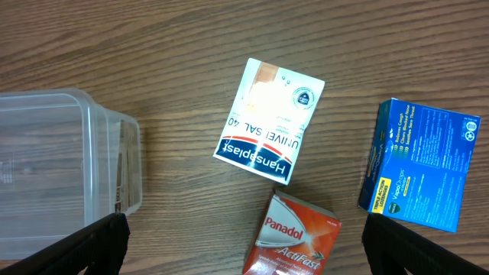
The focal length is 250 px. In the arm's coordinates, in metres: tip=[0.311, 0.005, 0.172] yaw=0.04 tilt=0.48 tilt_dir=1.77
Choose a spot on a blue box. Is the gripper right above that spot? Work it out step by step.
Blue box: pixel (425, 137)
Spot straight below the gripper: (256, 174)
Error right in the image: about 0.161 m
Error up in the image: about 0.041 m
Image right, in the arm's axes = (cos(yaw), sin(yaw)) = (cos(0.04), sin(0.04)) = (0.999, 0.040)
Image up, in the arm's axes = (-sin(yaw), cos(yaw)) = (-0.040, 0.999)
Move = error right * image right + error up * image up = 0.161 * (0.999, 0.040) + 0.041 * (-0.040, 0.999) = (0.159, 0.047) m
Target = tip + move = (0.311, 0.005) + (0.159, 0.047) = (0.470, 0.052) m
Length of the move = sqrt(0.159^2 + 0.047^2) = 0.166 m
Lined up (within 0.02 m)? 0.166 >= 0.02, so no
